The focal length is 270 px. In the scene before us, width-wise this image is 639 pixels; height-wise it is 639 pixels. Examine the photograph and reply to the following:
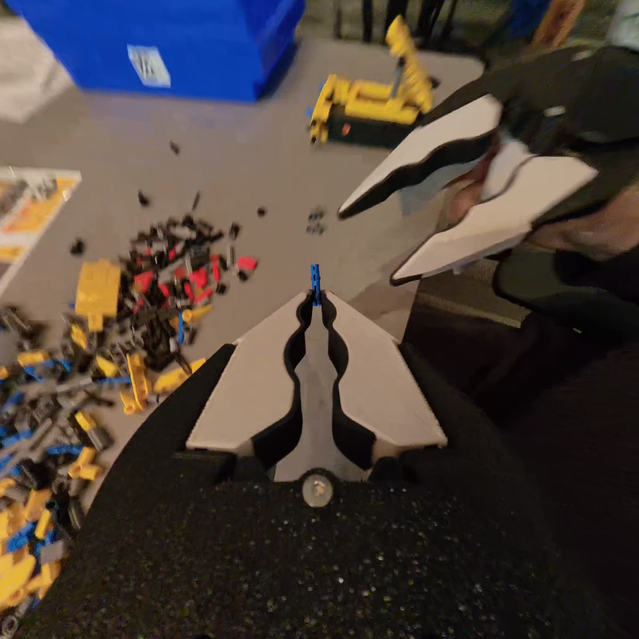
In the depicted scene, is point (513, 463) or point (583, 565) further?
point (583, 565)

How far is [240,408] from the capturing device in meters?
0.07

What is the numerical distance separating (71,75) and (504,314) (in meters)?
1.25

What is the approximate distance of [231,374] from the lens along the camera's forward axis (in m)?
0.08

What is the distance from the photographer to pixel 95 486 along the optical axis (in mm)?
168

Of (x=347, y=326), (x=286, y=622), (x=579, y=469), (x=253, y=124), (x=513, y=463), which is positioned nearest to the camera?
(x=286, y=622)

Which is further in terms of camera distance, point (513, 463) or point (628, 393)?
point (628, 393)

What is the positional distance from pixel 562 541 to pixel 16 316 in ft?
1.29

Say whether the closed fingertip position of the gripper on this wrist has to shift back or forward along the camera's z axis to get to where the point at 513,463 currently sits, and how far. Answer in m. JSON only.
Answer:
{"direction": "back", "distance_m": 0.093}

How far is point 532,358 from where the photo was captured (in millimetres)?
293

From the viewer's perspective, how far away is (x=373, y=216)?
0.25 m

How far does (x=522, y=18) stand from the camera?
47.21 inches

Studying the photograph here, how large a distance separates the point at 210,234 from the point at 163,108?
23.9cm

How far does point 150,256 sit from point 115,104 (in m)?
0.29

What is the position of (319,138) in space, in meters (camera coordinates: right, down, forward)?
(-0.001, -0.208, 0.308)

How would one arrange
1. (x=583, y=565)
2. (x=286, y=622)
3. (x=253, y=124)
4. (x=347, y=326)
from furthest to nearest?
1. (x=253, y=124)
2. (x=583, y=565)
3. (x=347, y=326)
4. (x=286, y=622)

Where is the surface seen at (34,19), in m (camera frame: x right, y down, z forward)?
(-0.327, -0.344, 0.307)

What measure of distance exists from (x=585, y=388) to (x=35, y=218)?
493 millimetres

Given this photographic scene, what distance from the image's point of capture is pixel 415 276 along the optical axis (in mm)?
137

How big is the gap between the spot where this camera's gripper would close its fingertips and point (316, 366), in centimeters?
6.5

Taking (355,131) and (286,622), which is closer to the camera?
(286,622)

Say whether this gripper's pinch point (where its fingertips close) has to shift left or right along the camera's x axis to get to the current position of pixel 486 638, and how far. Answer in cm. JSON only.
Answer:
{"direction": "right", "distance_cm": 2.3}

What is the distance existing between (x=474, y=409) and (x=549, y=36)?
114.50 inches

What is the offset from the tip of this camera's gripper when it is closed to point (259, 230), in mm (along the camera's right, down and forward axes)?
(-57, -70, 101)

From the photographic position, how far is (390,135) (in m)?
0.28

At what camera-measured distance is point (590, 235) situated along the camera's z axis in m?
0.17

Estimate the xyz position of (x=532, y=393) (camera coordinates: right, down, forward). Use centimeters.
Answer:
(21.1, 7.3, 26.4)
